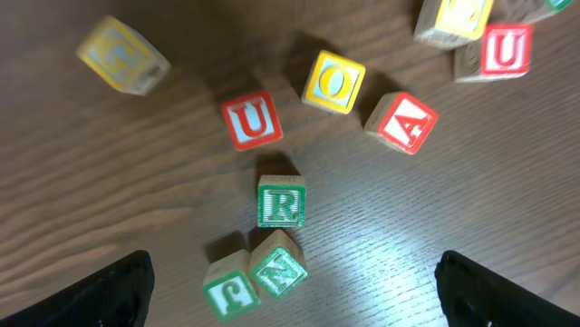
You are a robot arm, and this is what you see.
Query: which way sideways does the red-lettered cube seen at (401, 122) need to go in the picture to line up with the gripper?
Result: Left
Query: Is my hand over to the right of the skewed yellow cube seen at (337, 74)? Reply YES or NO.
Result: NO
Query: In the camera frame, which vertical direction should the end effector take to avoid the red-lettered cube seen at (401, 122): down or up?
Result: Down
